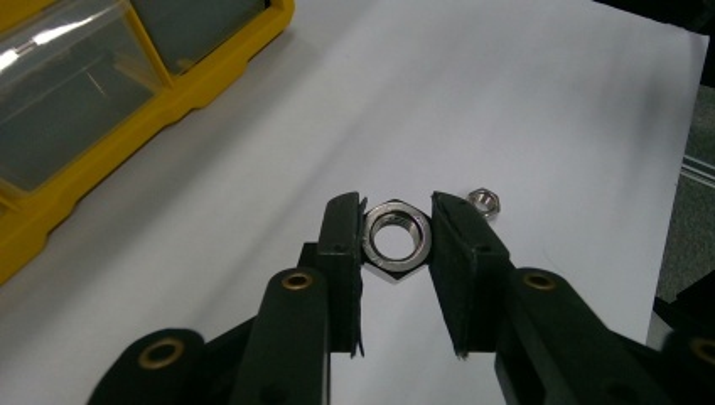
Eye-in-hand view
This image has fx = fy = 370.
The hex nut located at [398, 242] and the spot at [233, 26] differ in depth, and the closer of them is the hex nut located at [398, 242].
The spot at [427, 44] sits 0.334 m from the camera.
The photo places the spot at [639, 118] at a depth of 0.293 m.
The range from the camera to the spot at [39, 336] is 0.200 m.
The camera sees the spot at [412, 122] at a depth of 0.286 m.
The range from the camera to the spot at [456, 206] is 0.085 m.
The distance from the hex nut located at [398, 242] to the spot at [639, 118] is 0.231 m.
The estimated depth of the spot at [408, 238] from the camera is 0.235 m.
